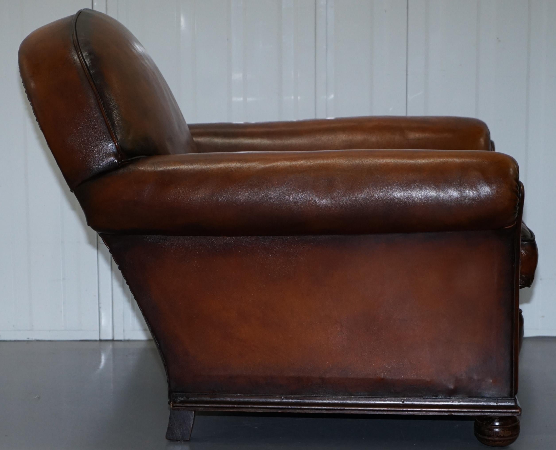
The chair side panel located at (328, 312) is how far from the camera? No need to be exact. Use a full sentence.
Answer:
From the viewpoint of this photo, the chair side panel located at (328, 312) is 156 cm away.
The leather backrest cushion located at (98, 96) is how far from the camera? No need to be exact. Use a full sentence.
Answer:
From the viewpoint of this photo, the leather backrest cushion located at (98, 96) is 151 cm away.
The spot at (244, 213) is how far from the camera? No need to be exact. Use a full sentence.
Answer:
From the viewpoint of this photo, the spot at (244, 213) is 147 cm away.
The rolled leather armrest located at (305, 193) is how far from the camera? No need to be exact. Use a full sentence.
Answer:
From the viewpoint of this photo, the rolled leather armrest located at (305, 193) is 145 cm away.
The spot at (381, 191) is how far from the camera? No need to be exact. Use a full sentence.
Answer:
From the viewpoint of this photo, the spot at (381, 191) is 144 cm away.
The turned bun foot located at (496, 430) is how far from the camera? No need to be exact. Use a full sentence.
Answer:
From the viewpoint of this photo, the turned bun foot located at (496, 430) is 159 cm away.
